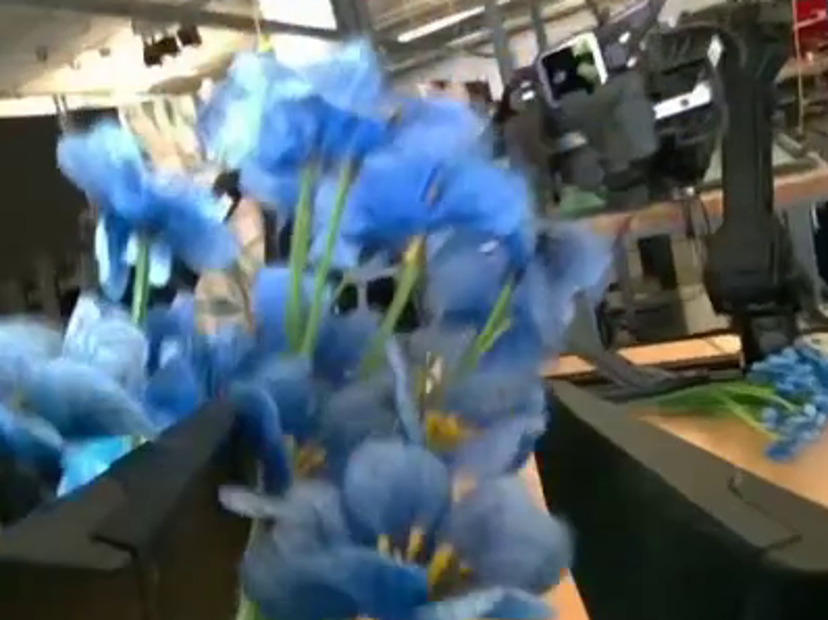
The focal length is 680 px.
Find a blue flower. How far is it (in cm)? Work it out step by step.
Pixel: (394, 556)
Edge pixels: (272, 532), (569, 545)
Apparent span = √((569 - 272)² + (545 - 532)²) = 297 px
True span ≈ 4.1 cm
Distance = focal length · true span / apparent span = 680 · 4.1 / 297 = 9.4 cm
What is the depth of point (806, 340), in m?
0.71
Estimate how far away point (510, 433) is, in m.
0.10
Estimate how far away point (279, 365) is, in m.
0.10
